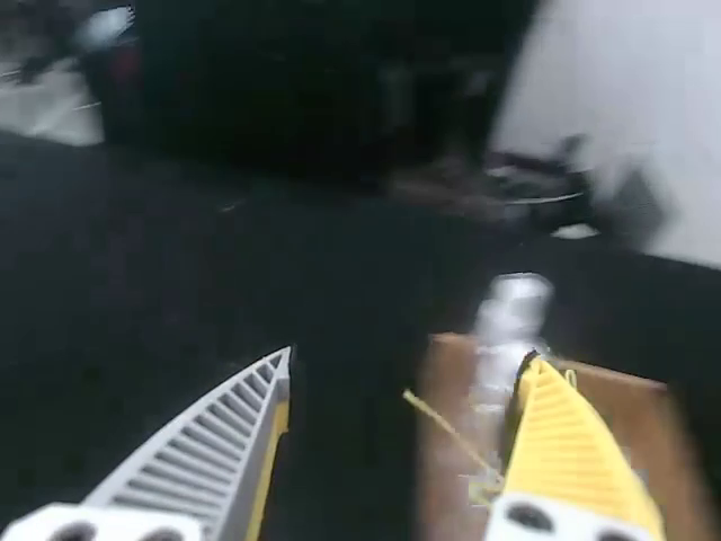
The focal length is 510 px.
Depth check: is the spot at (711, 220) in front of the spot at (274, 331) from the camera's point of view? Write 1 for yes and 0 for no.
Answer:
0
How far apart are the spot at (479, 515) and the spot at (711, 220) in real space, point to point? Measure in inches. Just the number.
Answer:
43.2
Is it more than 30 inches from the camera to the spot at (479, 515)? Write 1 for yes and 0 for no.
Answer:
0
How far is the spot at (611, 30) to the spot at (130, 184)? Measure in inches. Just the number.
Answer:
54.3
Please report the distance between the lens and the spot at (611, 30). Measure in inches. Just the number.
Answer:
54.1
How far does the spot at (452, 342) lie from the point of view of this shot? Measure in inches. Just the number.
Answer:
14.4
